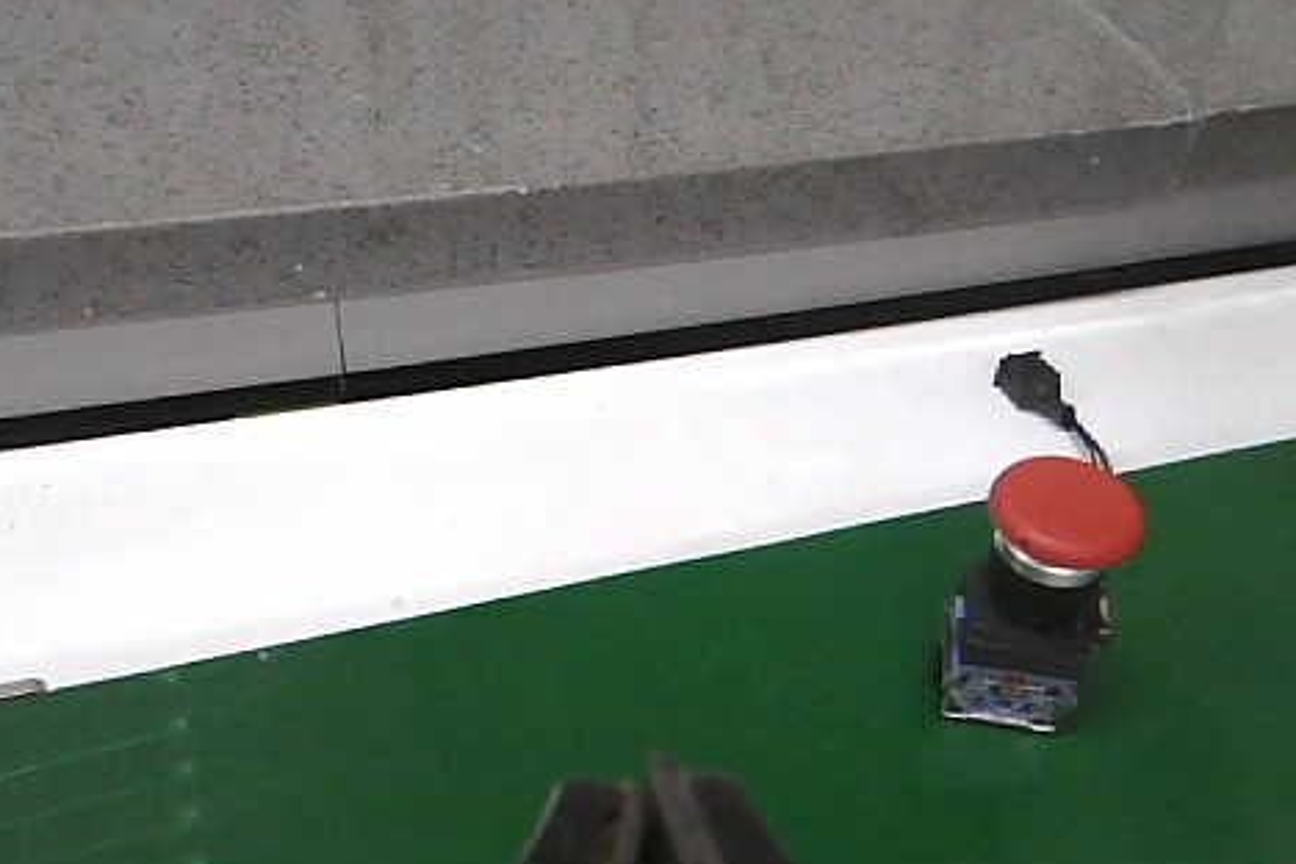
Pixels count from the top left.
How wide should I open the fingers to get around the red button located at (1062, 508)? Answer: 3.6 centimetres
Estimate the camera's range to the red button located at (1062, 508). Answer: 33.7 centimetres
